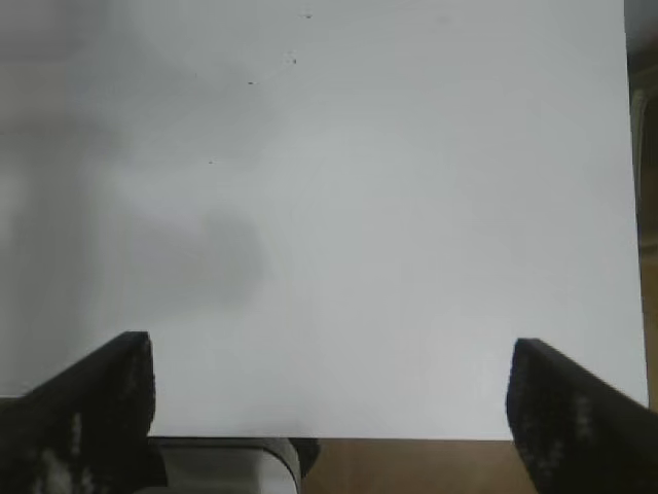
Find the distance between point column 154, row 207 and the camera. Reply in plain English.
Depth: 37.1 centimetres.
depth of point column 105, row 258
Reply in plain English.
Roughly 36.7 centimetres from the viewpoint.
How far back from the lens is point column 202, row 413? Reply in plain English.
Close to 35.5 centimetres.
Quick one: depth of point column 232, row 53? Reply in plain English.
About 38.2 centimetres.
